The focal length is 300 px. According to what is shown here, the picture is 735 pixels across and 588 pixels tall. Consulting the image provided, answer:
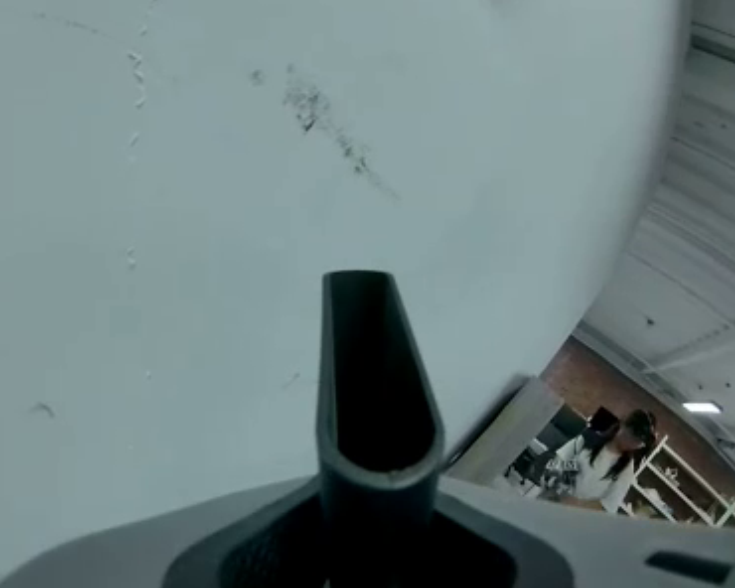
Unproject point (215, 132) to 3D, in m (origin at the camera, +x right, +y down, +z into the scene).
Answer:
(-0.062, -0.068, 0.111)

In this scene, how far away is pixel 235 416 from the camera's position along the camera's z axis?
7.75 inches

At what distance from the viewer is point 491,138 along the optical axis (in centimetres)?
22.8

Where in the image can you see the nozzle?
(372, 406)

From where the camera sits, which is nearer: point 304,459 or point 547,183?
point 304,459

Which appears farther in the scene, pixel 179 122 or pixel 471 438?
pixel 471 438

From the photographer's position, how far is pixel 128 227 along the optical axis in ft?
0.343

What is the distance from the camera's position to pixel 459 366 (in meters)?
0.477

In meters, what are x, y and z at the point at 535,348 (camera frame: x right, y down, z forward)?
(0.566, 0.173, 0.922)

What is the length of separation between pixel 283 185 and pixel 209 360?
10.7cm

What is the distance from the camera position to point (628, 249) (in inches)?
101.09

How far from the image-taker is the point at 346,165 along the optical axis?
0.162 metres

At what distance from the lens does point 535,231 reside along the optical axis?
0.392m

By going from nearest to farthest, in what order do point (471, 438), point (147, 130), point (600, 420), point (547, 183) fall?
point (147, 130) < point (547, 183) < point (471, 438) < point (600, 420)

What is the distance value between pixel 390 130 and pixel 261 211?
0.088 meters

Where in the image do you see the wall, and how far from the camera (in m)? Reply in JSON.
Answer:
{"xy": [126, 185], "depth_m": 0.097}

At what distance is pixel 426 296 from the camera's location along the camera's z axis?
0.288 metres

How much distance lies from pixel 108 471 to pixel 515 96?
0.413 m

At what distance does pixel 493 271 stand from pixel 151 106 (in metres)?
0.363
